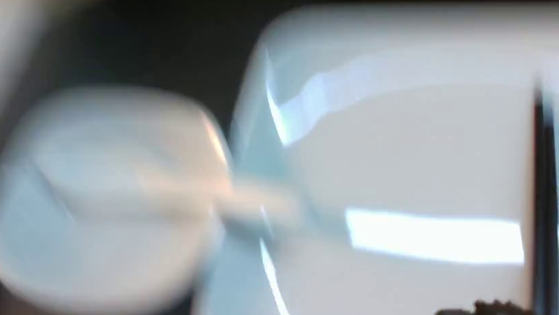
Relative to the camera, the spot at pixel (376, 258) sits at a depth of 12 in.
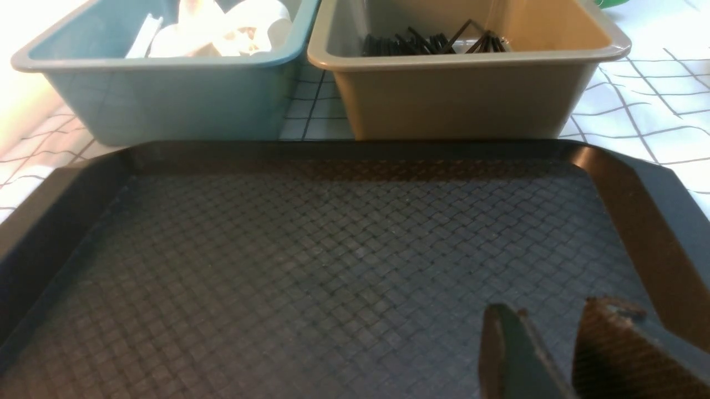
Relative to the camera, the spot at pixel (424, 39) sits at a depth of 24 in.
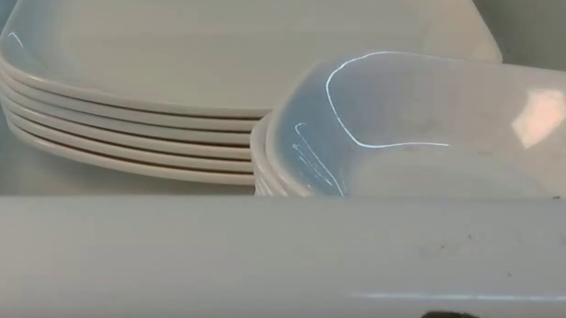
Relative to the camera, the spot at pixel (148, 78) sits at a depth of 16 in.
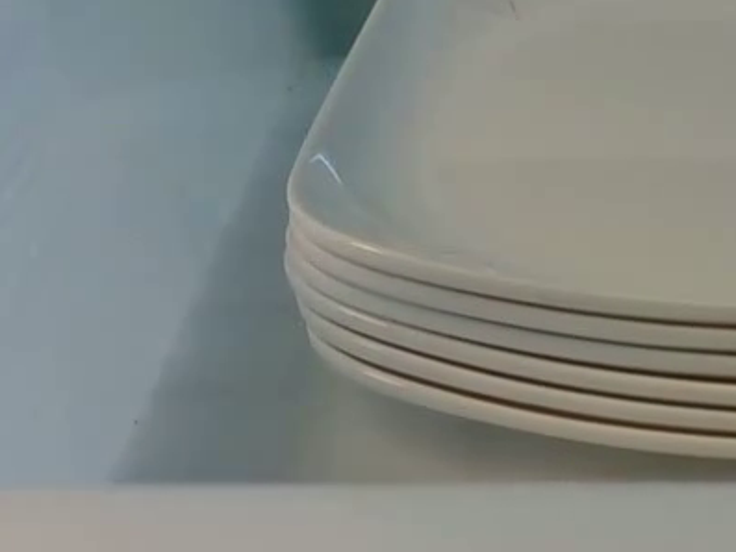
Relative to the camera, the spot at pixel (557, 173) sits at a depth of 18 in.
